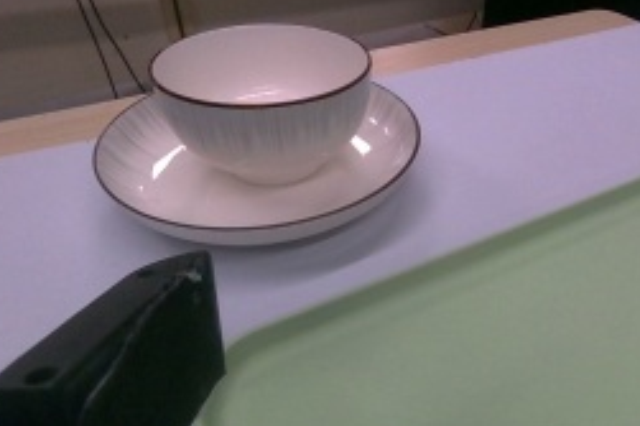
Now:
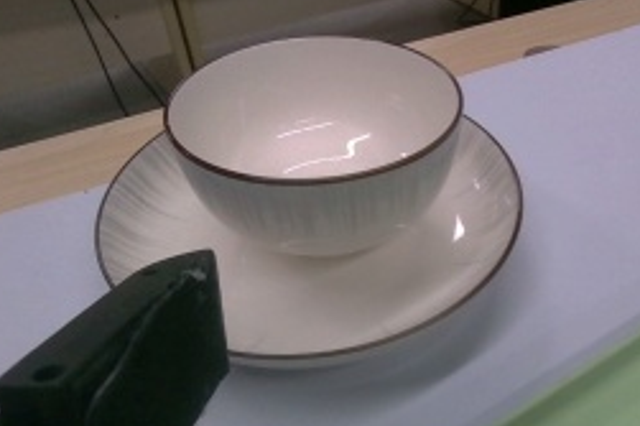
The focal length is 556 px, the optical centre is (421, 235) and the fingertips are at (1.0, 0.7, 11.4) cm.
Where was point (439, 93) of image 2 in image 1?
[354, 59]
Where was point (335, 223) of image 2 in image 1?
[266, 143]
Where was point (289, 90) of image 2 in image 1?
[250, 61]
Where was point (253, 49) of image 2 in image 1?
[224, 31]
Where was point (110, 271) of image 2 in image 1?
[108, 184]
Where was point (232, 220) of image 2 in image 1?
[193, 141]
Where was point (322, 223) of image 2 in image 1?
[257, 142]
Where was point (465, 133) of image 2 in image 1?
[375, 93]
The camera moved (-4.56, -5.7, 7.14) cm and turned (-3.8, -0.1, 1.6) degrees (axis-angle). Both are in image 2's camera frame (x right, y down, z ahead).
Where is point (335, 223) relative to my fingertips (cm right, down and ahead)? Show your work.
Match in image 1: (266, 143)
Lens distortion: small
Corrected for the turn = (266, 143) rotated by (3.8, 0.1, -1.6) degrees = (262, 109)
Disparity in y = 109 − 223 = -114 px
Pixels from centre = 109 − 235 = -126 px
Depth = (focal length × move down − pixels from centre × move ahead) ÷ disparity = (556 × (-5.7) − (-126) × 7.14) ÷ (-114) = (-3169.2 − (-899.64)) ÷ (-114) = -2269.56 ÷ (-114) = 19.9 cm
Right of the camera = (x − centre x) × depth ÷ focal length = (335 − 421) × 19.9 ÷ 556 = -3.1 cm
Down from the camera = (y − centre y) × depth ÷ focal length = (223 − 235) × 19.9 ÷ 556 = -0.4 cm
From the fingertips = (right, down, depth) − fingertips = (-3.1, -0.4, 19.9) − (1.0, 0.7, 11.4) = (-4.1, -1.1, 8.5) cm
Between the fingers? no
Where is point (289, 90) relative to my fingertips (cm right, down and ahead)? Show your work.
Match in image 1: (250, 61)
Lens distortion: small
Corrected for the turn = (250, 61) rotated by (3.8, 0.1, -1.6) degrees = (242, 25)
Disparity in y = 25 − 90 = -65 px
Pixels from centre = 25 − 235 = -210 px
Depth = (focal length × move down − pixels from centre × move ahead) ÷ disparity = (556 × (-5.7) − (-210) × 7.14) ÷ (-65) = (-3169.2 − (-1499.4)) ÷ (-65) = -1669.8 ÷ (-65) = 25.7 cm
Right of the camera = (x − centre x) × depth ÷ focal length = (289 − 421) × 25.7 ÷ 556 = -6.1 cm
Down from the camera = (y − centre y) × depth ÷ focal length = (90 − 235) × 25.7 ÷ 556 = -6.7 cm
From the fingertips = (right, down, depth) − fingertips = (-6.1, -6.7, 25.7) − (1.0, 0.7, 11.4) = (-7.1, -7.4, 14.3) cm
Between the fingers? no
